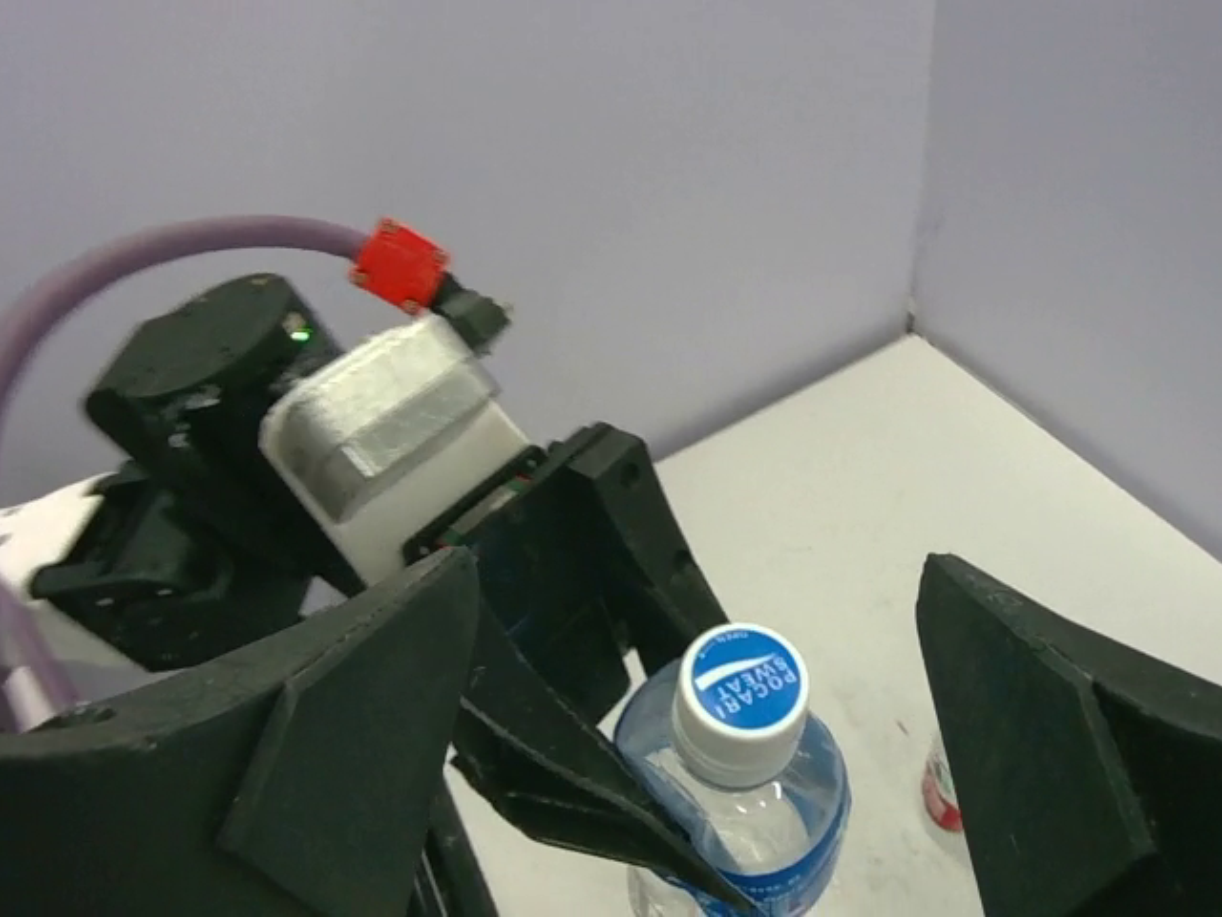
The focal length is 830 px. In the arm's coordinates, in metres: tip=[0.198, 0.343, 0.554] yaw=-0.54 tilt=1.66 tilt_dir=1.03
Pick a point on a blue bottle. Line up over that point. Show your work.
Blue bottle: at (726, 746)
Where the gripper would land: (718, 697)
Error right in the picture ≈ 0.002 m
Error up in the picture ≈ -0.008 m
Picture right, in the arm's axes = (cos(yaw), sin(yaw)) = (cos(-0.54), sin(-0.54)) = (0.858, -0.514)
Picture up, in the arm's axes = (-sin(yaw), cos(yaw)) = (0.514, 0.858)
Move = error right * picture right + error up * picture up = 0.002 * (0.858, -0.514) + (-0.008) * (0.514, 0.858) = (-0.002, -0.008) m
Goal = tip + move = (0.198, 0.343) + (-0.002, -0.008) = (0.196, 0.335) m
Length of the move = sqrt((-0.002)^2 + (-0.008)^2) = 0.008 m
Lined up to begin with (within 0.02 m)? 0.008 < 0.02, so yes
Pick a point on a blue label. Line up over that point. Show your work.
Blue label: at (743, 673)
Where the gripper would land: (718, 697)
Error right in the picture ≈ 0.006 m
Error up in the picture ≈ 0.006 m
Picture right, in the arm's axes = (cos(yaw), sin(yaw)) = (cos(-0.54), sin(-0.54)) = (0.858, -0.514)
Picture up, in the arm's axes = (-sin(yaw), cos(yaw)) = (0.514, 0.858)
Move = error right * picture right + error up * picture up = 0.006 * (0.858, -0.514) + 0.006 * (0.514, 0.858) = (0.008, 0.002) m
Goal = tip + move = (0.198, 0.343) + (0.008, 0.002) = (0.206, 0.345) m
Length of the move = sqrt(0.008^2 + 0.002^2) = 0.008 m
Lined up to begin with (within 0.02 m)? 0.008 < 0.02, so yes
